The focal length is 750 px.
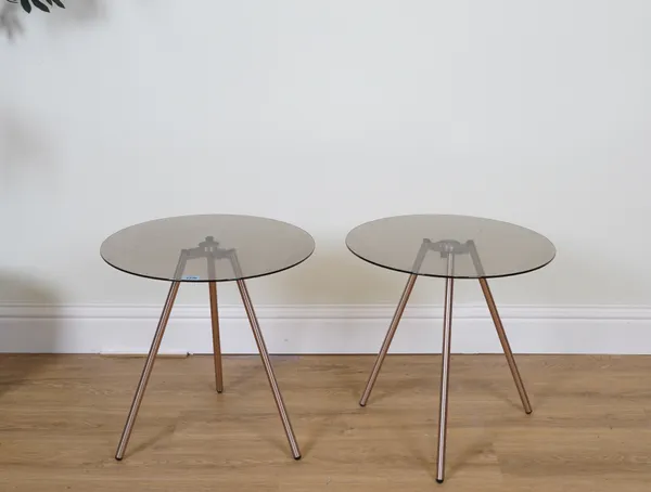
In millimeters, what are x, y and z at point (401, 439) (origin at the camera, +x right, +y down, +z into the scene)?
(212, 537, 2086)

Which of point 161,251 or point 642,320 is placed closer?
point 161,251

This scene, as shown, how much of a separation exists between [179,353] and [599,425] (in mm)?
1358

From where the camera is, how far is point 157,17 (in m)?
2.30

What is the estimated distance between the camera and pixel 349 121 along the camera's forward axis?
94.0 inches

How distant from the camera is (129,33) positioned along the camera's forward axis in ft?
7.58

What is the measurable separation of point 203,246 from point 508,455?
0.98 m

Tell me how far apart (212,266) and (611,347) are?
1513mm

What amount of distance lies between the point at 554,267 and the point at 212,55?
1326 millimetres

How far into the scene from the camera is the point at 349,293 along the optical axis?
8.39 ft

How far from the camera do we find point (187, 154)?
2.42 metres

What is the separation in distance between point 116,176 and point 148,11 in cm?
53

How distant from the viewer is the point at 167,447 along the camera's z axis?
6.67 feet

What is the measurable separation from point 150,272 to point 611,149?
1.53 metres

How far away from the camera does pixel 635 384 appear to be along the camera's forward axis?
2400 millimetres

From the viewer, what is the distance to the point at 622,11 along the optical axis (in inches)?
90.7

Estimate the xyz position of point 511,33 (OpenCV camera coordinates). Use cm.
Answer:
(57, -66, 232)

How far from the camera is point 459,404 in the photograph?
2.27 meters

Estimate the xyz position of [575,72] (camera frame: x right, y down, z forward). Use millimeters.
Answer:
(785, -547, 2359)

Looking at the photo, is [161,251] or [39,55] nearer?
[161,251]
